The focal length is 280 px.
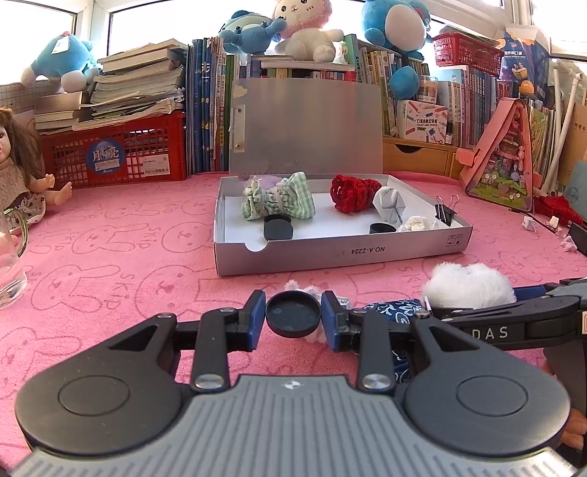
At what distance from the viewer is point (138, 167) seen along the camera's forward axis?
51.7cm

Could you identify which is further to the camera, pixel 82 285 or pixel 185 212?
pixel 185 212

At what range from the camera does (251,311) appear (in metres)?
0.114

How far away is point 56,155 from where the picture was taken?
465 mm

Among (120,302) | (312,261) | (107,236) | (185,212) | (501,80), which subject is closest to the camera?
(120,302)

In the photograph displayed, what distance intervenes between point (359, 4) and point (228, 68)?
1.473 feet

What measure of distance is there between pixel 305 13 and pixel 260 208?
1.708ft

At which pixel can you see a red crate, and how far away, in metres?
(112, 153), 0.496 metres

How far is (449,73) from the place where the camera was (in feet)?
1.882

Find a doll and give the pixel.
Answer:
(14, 171)

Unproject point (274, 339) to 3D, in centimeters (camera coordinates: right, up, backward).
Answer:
(-1.3, -7.2, -19.4)

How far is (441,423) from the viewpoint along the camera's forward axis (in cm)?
4.3

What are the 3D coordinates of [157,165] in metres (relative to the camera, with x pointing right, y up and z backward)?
(-0.280, 0.149, -0.522)

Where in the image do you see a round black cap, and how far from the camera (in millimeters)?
[293, 313], 156 millimeters

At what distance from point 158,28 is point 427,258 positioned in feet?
2.877

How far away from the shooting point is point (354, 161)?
55.9 centimetres

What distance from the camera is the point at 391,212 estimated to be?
36.1 centimetres

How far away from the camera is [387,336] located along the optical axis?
8.4 centimetres

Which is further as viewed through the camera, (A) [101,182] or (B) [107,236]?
(A) [101,182]

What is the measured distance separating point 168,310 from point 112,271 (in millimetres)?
95

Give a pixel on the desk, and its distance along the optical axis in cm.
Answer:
[116,258], 27.0 cm
